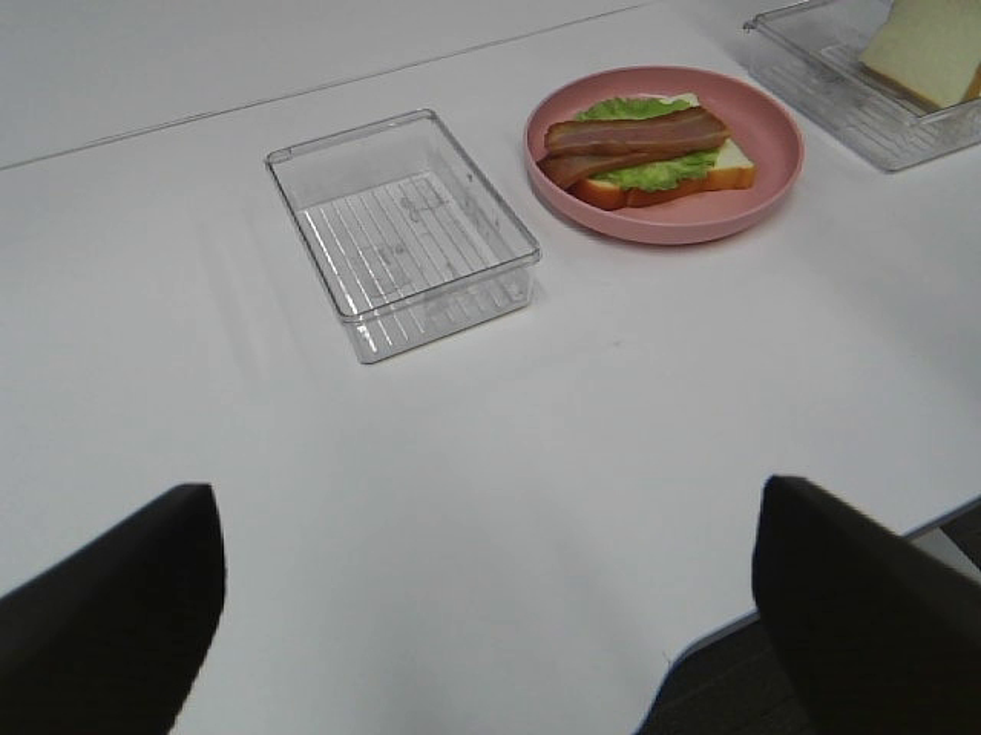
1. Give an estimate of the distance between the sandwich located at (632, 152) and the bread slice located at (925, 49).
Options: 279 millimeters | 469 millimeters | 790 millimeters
279 millimeters
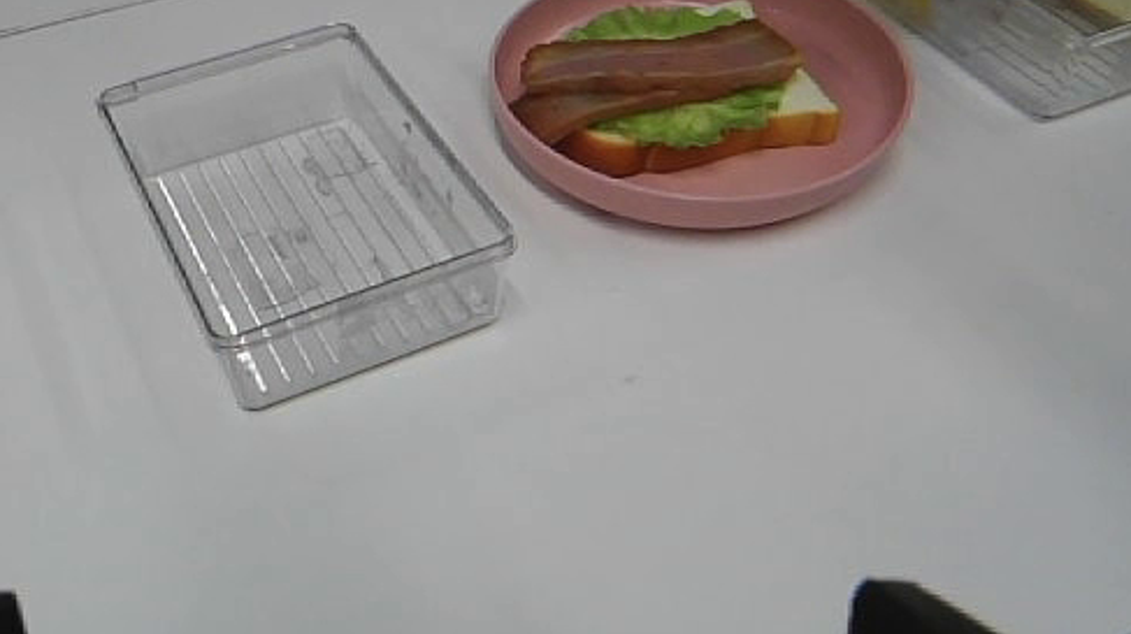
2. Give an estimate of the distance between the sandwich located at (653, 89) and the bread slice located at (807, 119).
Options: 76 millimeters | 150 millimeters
76 millimeters
